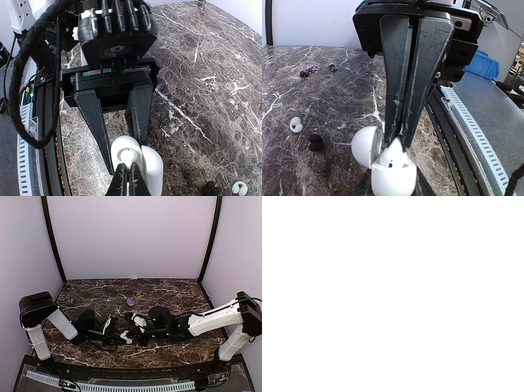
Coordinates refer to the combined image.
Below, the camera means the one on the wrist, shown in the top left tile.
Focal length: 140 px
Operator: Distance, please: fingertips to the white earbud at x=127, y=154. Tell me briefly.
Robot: About 1.1 centimetres from the white earbud at x=127, y=154.
